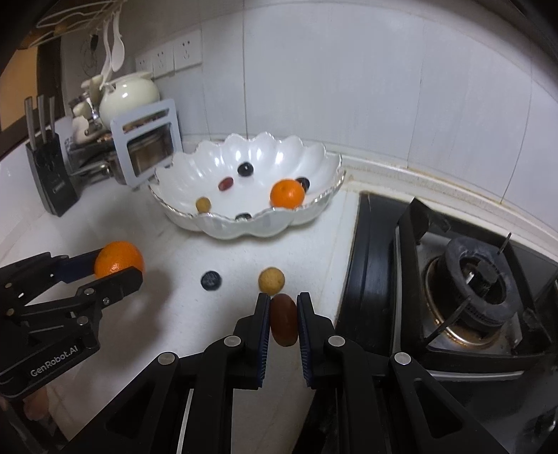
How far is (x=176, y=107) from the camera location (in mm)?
465

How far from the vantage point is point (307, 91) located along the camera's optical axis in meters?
0.35

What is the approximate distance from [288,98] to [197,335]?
0.41 m

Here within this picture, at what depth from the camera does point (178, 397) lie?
0.158 ft

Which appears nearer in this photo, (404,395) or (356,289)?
(404,395)

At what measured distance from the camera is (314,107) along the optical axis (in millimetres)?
369

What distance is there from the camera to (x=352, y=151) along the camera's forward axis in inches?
15.55

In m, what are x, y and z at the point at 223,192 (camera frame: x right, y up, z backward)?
(-0.093, 0.058, -0.356)

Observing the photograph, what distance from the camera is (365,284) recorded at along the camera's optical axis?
21.5 cm

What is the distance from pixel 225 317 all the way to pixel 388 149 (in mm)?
387

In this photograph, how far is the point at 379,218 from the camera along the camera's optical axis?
30.4 centimetres

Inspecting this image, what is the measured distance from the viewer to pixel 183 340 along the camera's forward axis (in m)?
0.17

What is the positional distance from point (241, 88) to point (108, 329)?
18.59 inches

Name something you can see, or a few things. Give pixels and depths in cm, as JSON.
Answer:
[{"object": "small brown oval fruit", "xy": [283, 319], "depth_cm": 10.2}, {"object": "blueberry", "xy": [211, 279], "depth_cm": 21.3}, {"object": "round tan fruit", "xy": [271, 279], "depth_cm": 20.2}]

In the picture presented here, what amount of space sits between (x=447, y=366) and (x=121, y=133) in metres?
0.57

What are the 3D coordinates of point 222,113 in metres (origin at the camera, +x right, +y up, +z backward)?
(-0.127, 0.260, -0.441)

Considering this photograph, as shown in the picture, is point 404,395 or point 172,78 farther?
point 172,78

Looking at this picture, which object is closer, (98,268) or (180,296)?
(98,268)
